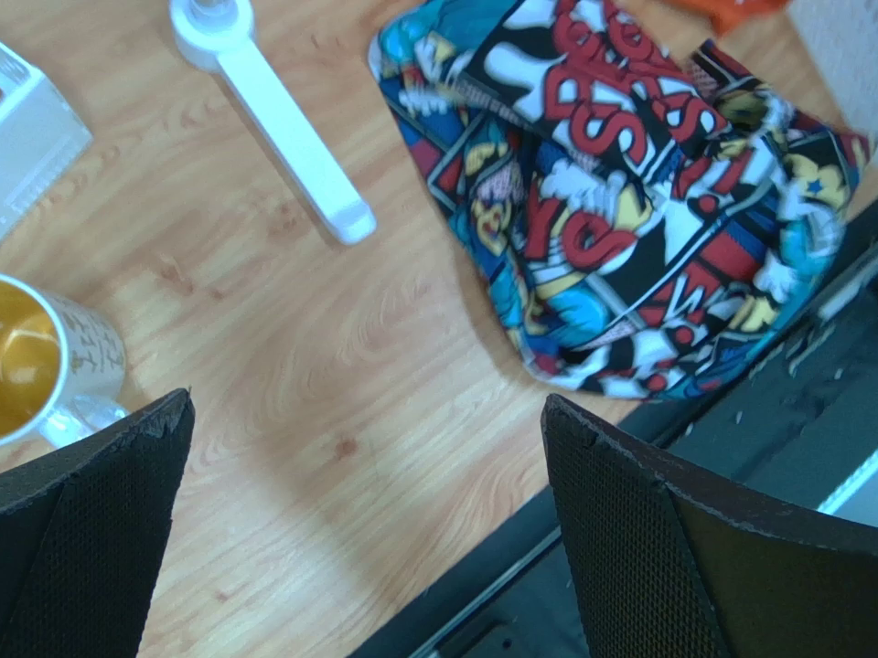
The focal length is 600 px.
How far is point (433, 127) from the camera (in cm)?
43.9
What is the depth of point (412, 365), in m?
0.435
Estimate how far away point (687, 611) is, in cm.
8.2
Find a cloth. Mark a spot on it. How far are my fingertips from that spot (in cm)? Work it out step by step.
Where the fingertips would meet: pixel (366, 410), depth: about 14.9 cm
Cloth: pixel (639, 185), depth: about 37.3 cm
Forward = object depth - fingertip depth = 37.3 - 14.9 = 22.4 cm
Right of the fingertips: about 17.2 cm
Down from the fingertips: about -11.3 cm
Distance = sqrt(forward^2 + right^2 + down^2) = sqrt(22.4^2 + 17.2^2 + (-11.3)^2) = 30.4 cm
